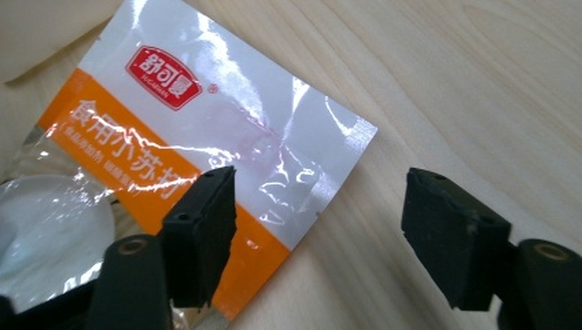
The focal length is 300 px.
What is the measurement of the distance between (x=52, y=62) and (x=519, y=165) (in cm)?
28.9

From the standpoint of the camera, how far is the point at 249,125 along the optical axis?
13.7cm

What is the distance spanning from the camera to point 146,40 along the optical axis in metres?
0.16

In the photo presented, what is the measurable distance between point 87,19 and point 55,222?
0.13 metres

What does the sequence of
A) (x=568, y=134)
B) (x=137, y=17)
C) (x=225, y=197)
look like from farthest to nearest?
(x=137, y=17) > (x=568, y=134) > (x=225, y=197)

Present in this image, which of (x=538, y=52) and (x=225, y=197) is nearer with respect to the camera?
(x=225, y=197)

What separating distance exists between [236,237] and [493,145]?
11.7 cm

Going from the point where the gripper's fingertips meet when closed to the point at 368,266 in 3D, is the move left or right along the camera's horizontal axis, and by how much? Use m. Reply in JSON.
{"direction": "right", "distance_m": 0.024}

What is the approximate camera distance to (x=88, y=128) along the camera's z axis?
150 millimetres

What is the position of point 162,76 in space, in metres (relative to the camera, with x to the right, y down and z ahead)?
(-0.065, -0.045, 0.150)

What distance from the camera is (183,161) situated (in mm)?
139

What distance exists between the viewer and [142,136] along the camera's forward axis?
0.475 feet

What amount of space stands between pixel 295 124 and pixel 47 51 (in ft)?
0.59

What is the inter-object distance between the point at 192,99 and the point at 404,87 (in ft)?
0.34

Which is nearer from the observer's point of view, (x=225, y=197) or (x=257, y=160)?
(x=225, y=197)

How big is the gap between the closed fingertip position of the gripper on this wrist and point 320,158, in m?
0.02

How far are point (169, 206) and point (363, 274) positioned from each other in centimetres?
9.0

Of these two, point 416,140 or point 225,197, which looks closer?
point 225,197

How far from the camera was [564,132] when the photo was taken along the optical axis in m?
0.12

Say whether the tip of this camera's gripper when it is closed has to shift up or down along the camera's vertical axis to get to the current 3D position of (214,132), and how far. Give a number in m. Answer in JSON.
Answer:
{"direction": "up", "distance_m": 0.022}

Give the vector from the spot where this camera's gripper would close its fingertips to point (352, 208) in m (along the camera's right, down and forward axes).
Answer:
(0.019, 0.013, 0.021)

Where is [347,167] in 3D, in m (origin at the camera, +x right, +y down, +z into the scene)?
(0.025, 0.001, 0.130)

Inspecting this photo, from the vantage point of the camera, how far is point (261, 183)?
13.1 cm

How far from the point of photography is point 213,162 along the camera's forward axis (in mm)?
137

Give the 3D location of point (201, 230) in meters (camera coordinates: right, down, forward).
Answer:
(-0.020, 0.015, 0.068)

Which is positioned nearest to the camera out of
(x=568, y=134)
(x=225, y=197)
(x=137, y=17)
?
(x=225, y=197)

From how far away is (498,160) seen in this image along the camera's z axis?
0.12 meters
